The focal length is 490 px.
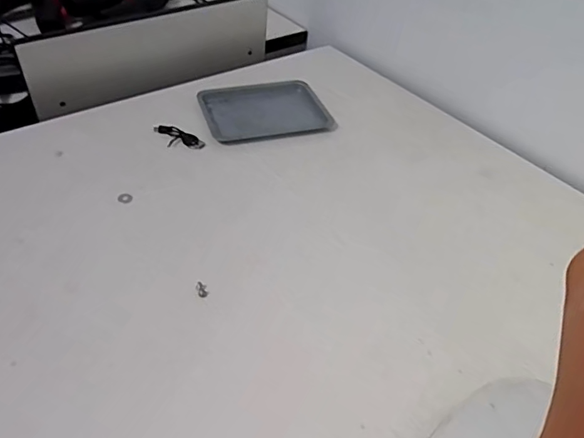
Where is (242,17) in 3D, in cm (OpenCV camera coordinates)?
(-7.9, -32.4, 78.1)

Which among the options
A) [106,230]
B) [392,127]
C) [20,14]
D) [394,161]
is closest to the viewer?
[106,230]

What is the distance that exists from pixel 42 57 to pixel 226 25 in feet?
0.935

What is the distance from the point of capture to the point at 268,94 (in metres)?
0.719

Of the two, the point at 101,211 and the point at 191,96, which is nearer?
the point at 101,211

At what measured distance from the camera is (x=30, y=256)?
455mm

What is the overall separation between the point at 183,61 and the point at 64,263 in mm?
437

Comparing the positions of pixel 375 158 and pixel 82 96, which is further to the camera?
pixel 82 96

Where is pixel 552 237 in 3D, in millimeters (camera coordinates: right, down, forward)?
(257, 18, 491)

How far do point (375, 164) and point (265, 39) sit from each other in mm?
371

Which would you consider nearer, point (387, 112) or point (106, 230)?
point (106, 230)

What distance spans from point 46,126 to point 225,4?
0.327 m

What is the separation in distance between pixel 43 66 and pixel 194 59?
234mm

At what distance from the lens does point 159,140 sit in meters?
0.606

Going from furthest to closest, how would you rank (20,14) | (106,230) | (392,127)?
(20,14), (392,127), (106,230)

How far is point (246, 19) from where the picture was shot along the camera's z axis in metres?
0.790

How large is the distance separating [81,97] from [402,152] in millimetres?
452

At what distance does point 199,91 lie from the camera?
694mm

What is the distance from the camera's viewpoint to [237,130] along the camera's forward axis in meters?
0.643

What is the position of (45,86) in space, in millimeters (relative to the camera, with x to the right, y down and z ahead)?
(-330, -177, 641)

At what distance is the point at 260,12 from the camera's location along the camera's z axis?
80.2cm

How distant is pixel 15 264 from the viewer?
45.4 centimetres

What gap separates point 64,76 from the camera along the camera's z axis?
2.133ft
